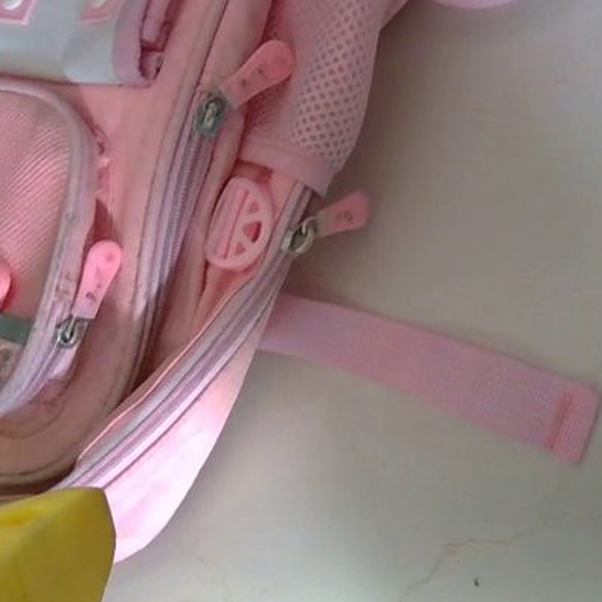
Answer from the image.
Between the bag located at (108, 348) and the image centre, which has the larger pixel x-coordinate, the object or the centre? The centre.
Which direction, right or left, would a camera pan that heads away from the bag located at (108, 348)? Right.
